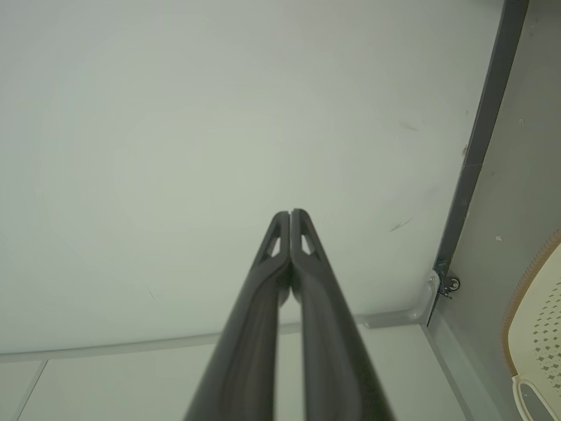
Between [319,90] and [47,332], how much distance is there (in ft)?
3.22

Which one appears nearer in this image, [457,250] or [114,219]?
[114,219]

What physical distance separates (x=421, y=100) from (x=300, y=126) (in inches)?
8.98

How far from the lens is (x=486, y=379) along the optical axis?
2.320 feet

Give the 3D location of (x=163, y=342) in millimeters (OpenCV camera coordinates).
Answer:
(-352, 397, 859)

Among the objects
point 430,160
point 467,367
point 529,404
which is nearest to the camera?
point 529,404

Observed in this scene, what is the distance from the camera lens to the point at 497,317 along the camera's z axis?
0.65 metres

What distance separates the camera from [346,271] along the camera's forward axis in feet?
2.59

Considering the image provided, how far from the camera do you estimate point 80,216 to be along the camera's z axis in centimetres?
60.3

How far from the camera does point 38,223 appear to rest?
60.0cm

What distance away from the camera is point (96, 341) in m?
0.85

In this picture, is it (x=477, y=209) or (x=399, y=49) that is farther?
(x=477, y=209)

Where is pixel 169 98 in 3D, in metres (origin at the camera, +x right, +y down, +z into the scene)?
(-0.190, -0.191, 0.488)

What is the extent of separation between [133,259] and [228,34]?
534 mm

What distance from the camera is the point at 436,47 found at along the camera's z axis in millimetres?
486

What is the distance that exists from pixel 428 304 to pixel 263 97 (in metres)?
0.70

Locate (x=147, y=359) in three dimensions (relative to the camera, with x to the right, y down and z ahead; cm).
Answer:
(-38.3, 42.7, 82.0)

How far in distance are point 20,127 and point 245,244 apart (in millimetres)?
485

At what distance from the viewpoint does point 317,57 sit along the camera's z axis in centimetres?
47.5

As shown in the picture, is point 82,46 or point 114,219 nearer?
point 82,46

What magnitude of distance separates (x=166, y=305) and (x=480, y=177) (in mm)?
839

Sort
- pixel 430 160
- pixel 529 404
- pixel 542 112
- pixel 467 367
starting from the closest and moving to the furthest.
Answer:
pixel 529 404 < pixel 542 112 < pixel 430 160 < pixel 467 367

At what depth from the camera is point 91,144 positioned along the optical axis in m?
0.52
